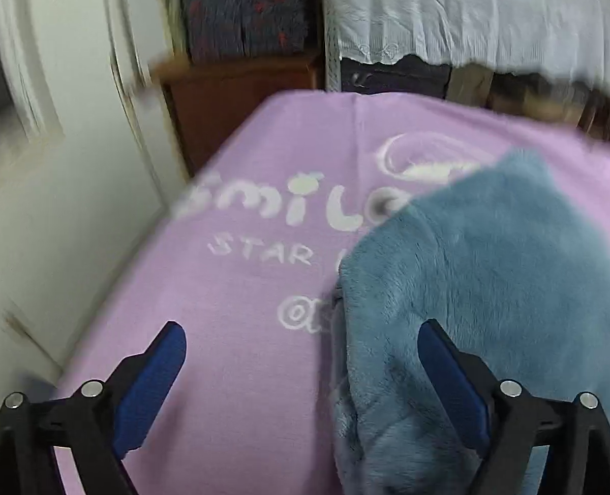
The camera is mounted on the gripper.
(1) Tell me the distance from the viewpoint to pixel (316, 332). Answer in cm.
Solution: 20.6
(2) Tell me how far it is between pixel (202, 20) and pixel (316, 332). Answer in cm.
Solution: 132.3
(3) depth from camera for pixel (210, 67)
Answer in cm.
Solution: 103.7
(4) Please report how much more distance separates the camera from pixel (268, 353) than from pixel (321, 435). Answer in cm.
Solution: 3.9
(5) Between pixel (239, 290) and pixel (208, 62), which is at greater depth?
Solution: pixel (208, 62)
